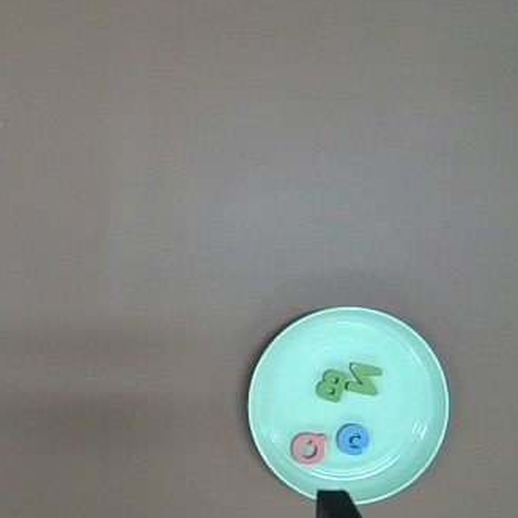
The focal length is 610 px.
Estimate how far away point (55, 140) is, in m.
0.630
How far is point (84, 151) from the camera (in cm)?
63.0
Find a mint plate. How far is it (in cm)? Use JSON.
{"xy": [348, 331], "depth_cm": 62.4}
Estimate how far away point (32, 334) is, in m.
0.636
